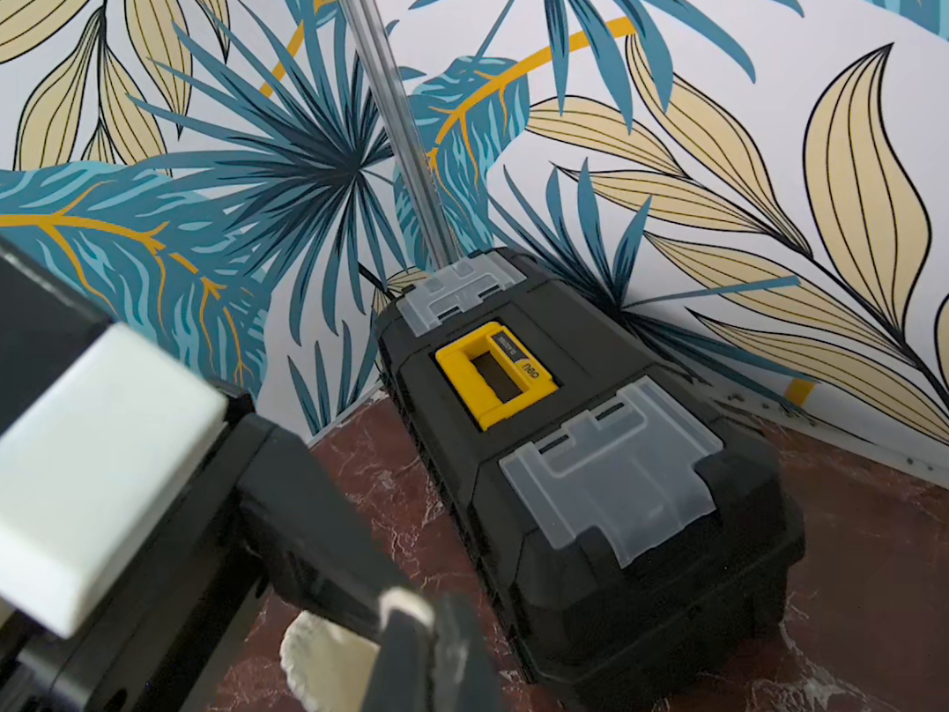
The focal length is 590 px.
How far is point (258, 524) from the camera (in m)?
0.149
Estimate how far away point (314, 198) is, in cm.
82.2
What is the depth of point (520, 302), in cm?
59.0
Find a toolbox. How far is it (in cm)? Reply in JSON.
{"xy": [626, 520], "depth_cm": 36.6}
